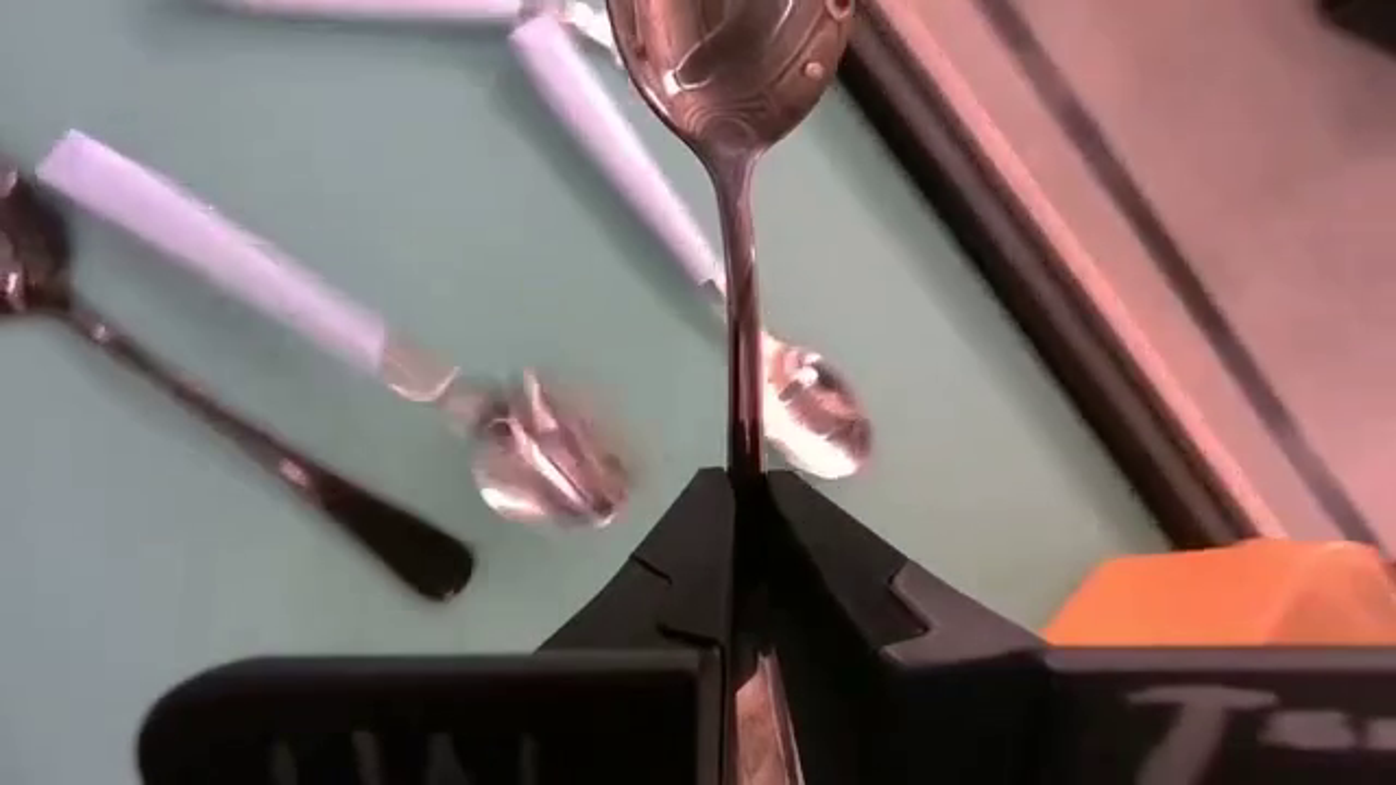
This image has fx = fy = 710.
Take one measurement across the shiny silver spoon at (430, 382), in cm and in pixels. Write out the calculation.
True size ≈ 15.3 cm
Edges: (100, 141), (614, 516)
Size in pixels = sqrt((614 - 100)^2 + (516 - 141)^2) = 636 px
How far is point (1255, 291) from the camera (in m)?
1.447
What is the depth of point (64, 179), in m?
0.166
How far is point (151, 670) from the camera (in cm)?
16.1
